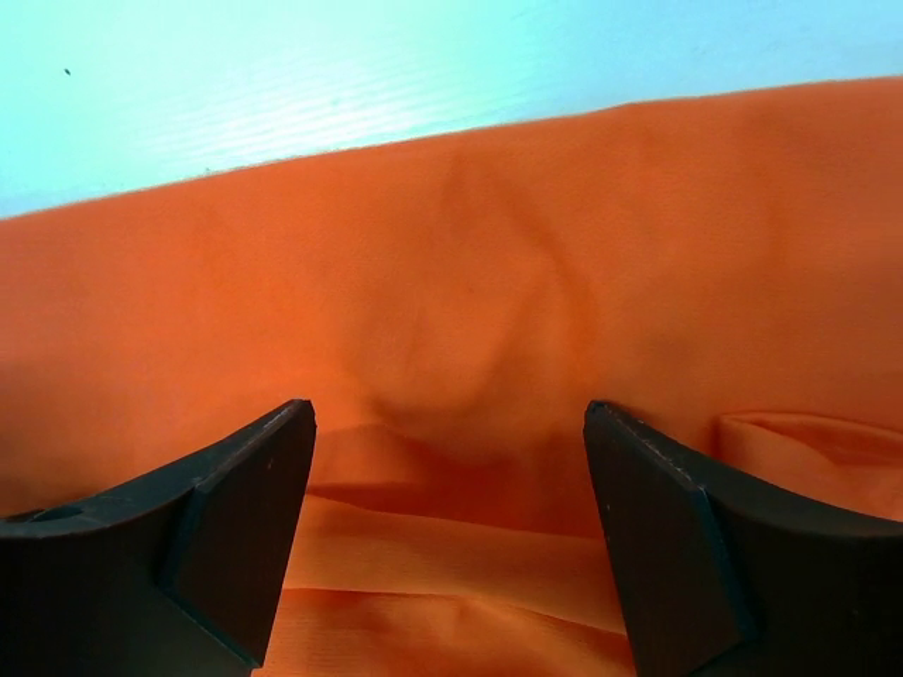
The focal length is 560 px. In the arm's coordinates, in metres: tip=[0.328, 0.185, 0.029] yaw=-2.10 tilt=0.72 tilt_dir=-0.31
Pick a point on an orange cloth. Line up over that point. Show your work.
Orange cloth: at (687, 261)
Going straight down, the gripper lands at: (449, 409)
Gap right in the picture: about 0.059 m
Gap up in the picture: about 0.040 m
Picture right, in the arm's axes = (cos(yaw), sin(yaw)) = (cos(-2.10), sin(-2.10)) = (-0.505, -0.863)
Picture up, in the arm's axes = (-sin(yaw), cos(yaw)) = (0.863, -0.505)
Move = gap right * picture right + gap up * picture up = 0.059 * (-0.505, -0.863) + 0.040 * (0.863, -0.505) = (0.005, -0.071) m
Target = tip + move = (0.328, 0.185) + (0.005, -0.071) = (0.333, 0.114) m
Distance to move = sqrt(0.005^2 + (-0.071)^2) = 0.071 m
Already lined up (within 0.02 m)? 0.071 >= 0.02, so no
